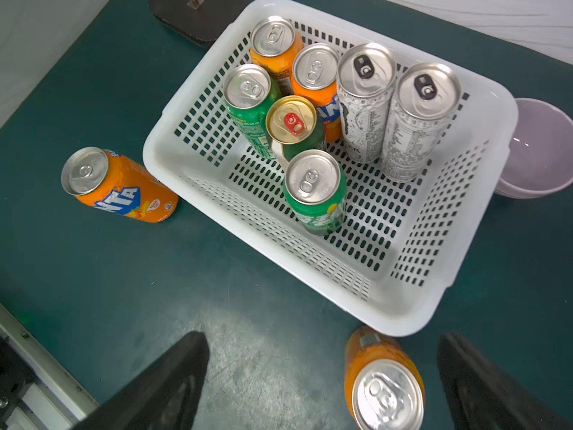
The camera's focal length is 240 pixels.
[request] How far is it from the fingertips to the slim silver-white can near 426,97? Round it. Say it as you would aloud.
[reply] Twenty-one centimetres.
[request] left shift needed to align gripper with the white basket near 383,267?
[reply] No.
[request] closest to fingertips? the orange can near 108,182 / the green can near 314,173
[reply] The green can.
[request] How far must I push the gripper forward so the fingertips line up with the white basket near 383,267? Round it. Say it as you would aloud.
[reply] Nineteen centimetres.
